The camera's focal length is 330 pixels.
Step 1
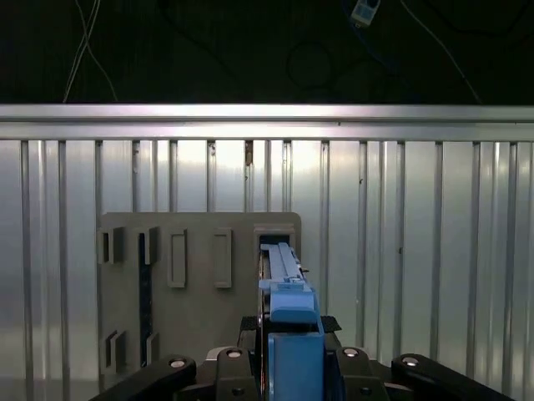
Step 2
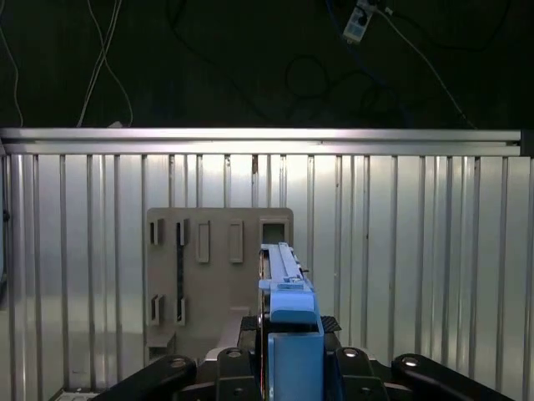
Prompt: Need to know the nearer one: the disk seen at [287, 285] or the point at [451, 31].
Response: The disk seen at [287, 285] is closer.

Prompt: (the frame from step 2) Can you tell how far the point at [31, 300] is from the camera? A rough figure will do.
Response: About 0.48 metres.

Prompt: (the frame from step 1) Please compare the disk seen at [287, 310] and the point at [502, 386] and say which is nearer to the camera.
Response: Looks like the disk seen at [287, 310].

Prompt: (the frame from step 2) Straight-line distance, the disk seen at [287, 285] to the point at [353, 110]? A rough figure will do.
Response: Best guess: 1.26 metres.

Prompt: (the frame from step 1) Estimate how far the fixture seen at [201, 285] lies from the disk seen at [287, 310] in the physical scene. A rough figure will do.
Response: approx 0.23 metres

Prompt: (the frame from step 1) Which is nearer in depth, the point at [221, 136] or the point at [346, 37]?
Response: That's the point at [221, 136].

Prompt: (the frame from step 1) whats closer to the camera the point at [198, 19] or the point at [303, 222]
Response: That would be the point at [303, 222].

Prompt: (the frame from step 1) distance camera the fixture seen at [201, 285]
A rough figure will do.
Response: I'd say 0.34 metres.

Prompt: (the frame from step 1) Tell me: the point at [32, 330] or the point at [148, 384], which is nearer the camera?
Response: The point at [148, 384].

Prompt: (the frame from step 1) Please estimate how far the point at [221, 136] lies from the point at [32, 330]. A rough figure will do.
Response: The distance is about 0.29 metres.

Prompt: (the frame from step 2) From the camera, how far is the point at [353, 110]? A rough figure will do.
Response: About 1.29 metres.

